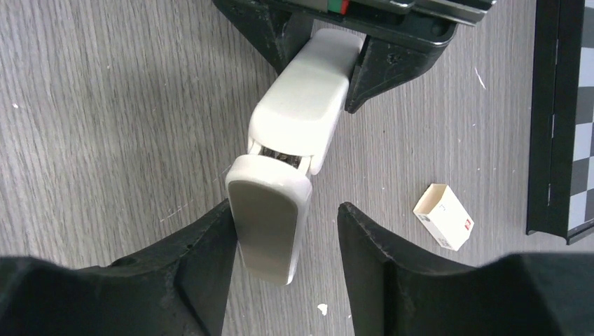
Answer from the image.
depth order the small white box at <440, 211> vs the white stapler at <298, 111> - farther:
the small white box
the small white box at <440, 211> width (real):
35 millimeters
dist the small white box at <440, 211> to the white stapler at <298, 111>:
180 millimeters
